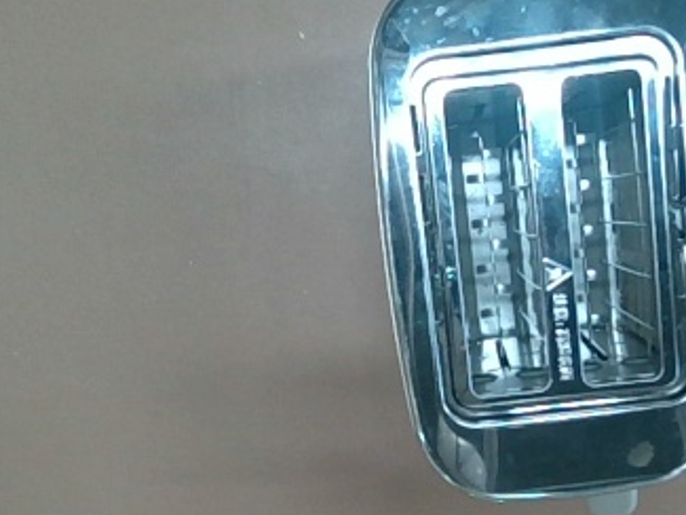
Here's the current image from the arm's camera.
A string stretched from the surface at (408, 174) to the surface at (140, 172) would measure 26.5 cm.
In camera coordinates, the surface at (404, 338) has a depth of 37.6 cm.
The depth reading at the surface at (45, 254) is 58.8 cm.
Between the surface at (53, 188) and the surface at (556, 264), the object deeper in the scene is the surface at (53, 188).
